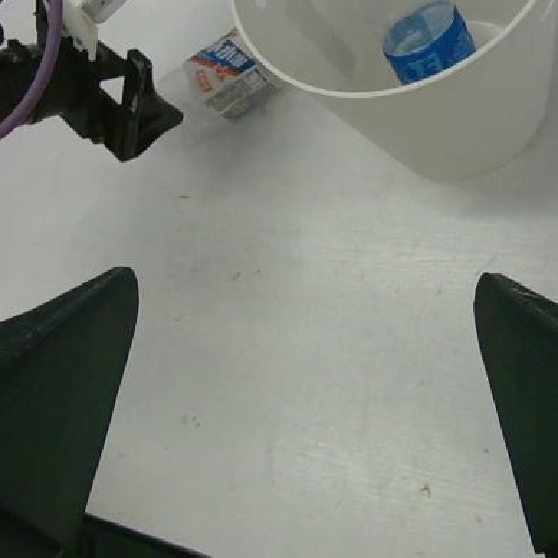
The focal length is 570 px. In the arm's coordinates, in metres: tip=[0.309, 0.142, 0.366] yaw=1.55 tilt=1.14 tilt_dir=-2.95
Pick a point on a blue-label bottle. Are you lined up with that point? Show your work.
Blue-label bottle: at (426, 43)
Where the gripper would land if lowered vertically: (484, 323)
Offset right in the image ≈ -0.015 m
Offset up in the image ≈ 0.202 m
Image right, in the arm's axes = (cos(yaw), sin(yaw)) = (cos(1.55), sin(1.55)) = (0.021, 1.000)
Image up, in the arm's axes = (-sin(yaw), cos(yaw)) = (-1.000, 0.021)
Move = offset right * image right + offset up * image up = -0.015 * (0.021, 1.000) + 0.202 * (-1.000, 0.021) = (-0.202, -0.011) m
Target = tip + move = (0.309, 0.142) + (-0.202, -0.011) = (0.107, 0.131) m
Length of the move = sqrt((-0.202)^2 + (-0.011)^2) = 0.202 m
Lined up (within 0.02 m)? 0.202 >= 0.02, so no
